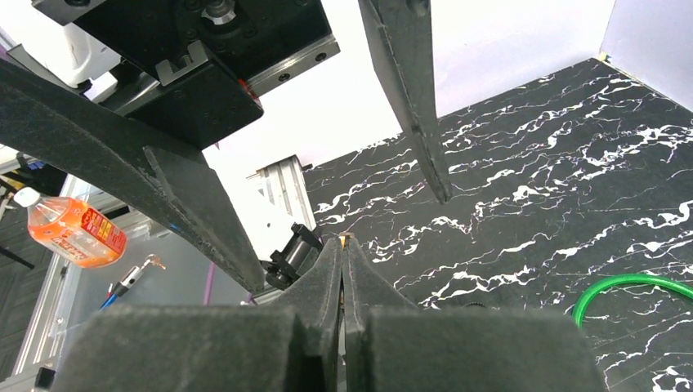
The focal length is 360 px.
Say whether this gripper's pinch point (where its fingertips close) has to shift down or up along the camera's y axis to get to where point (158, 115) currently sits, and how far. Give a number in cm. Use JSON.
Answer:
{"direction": "up", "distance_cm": 5.4}

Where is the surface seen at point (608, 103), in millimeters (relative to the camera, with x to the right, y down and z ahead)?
(512, -189, 687)

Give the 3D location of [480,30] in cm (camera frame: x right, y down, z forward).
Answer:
(26.4, -33.3, 69.3)

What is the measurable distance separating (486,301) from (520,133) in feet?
1.189

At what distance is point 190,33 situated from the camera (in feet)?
0.436

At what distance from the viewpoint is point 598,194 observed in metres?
0.570

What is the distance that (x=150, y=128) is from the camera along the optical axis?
147 millimetres

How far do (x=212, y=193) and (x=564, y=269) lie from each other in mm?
522

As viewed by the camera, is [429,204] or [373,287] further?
[429,204]

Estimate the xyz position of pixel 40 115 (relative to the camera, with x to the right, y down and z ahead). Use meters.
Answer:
(-0.088, -0.024, 0.101)

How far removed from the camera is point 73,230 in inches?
25.13

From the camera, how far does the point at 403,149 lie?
741 millimetres

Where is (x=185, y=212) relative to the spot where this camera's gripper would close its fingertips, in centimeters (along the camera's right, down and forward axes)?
(-5.9, -1.4, -1.6)

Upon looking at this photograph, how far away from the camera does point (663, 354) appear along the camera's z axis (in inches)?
16.52

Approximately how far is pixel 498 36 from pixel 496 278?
49.5cm

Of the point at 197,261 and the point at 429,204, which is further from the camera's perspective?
the point at 197,261

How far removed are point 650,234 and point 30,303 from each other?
7.990 feet

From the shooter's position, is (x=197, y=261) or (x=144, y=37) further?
(x=197, y=261)

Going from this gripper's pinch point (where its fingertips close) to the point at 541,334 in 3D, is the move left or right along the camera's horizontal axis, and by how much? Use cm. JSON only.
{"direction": "right", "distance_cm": 2.0}

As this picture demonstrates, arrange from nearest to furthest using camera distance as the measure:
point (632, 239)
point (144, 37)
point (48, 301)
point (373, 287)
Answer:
point (373, 287) < point (144, 37) < point (632, 239) < point (48, 301)

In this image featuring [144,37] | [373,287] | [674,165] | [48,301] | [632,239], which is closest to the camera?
[373,287]

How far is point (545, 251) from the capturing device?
1.744 ft

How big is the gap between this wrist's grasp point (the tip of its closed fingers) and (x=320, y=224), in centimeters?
52.0

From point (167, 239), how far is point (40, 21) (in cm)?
52.5

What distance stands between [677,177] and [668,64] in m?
0.255

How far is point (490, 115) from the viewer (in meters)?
0.744

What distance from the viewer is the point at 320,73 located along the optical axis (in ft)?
2.207
